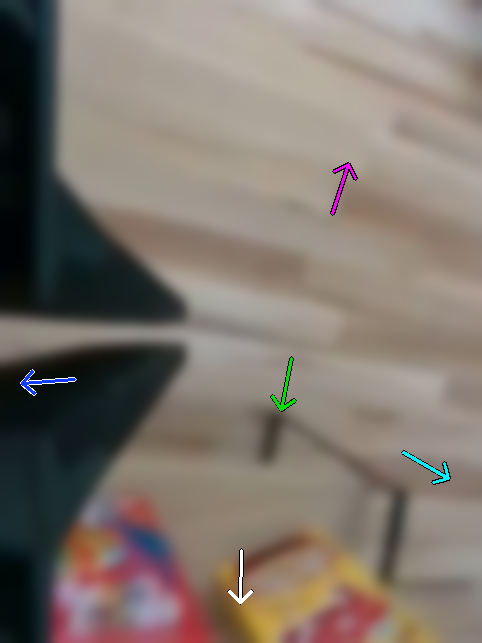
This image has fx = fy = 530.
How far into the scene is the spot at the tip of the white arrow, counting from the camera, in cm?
29.6
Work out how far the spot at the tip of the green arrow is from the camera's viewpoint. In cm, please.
50.2
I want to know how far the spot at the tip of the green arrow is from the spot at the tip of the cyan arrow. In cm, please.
23.0
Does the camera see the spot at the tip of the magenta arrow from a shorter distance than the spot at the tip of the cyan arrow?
Yes.
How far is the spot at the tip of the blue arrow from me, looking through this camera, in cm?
7.8
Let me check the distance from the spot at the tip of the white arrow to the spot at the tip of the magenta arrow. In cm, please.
37.9
